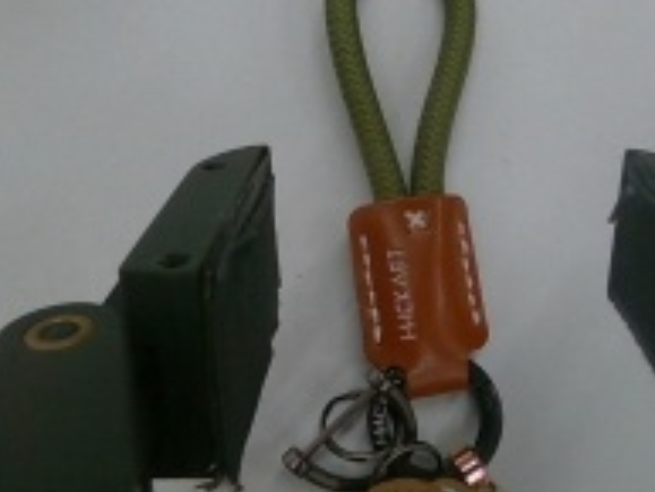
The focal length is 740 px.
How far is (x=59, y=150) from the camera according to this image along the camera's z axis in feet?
0.515

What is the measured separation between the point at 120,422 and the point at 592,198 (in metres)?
0.127

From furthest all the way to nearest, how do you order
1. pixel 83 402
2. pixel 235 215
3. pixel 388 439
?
1. pixel 388 439
2. pixel 235 215
3. pixel 83 402

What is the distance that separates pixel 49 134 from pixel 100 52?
20 mm

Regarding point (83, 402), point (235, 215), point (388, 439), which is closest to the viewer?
point (83, 402)

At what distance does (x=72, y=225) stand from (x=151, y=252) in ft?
0.265

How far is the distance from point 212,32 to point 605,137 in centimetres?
9.2

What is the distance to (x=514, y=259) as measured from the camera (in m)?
0.160

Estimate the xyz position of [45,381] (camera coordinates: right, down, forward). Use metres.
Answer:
(-0.025, 0.012, 0.071)

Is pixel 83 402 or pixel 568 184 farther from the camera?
pixel 568 184

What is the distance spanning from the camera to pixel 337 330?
15.6 cm

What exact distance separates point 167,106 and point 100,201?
24 mm

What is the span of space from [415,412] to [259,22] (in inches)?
3.57

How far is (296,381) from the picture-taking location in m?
0.155

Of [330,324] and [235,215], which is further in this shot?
[330,324]

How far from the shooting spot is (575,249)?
0.528ft

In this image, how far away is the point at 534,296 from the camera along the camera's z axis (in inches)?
6.27

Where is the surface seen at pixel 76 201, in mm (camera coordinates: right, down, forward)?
(-51, -9, 156)

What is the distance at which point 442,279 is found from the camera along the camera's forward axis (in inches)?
5.78

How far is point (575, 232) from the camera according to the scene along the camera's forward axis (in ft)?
0.529

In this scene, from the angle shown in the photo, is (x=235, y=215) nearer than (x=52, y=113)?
Yes

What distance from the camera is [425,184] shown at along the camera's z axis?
153mm

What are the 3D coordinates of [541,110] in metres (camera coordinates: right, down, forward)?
(0.049, -0.031, 0.164)
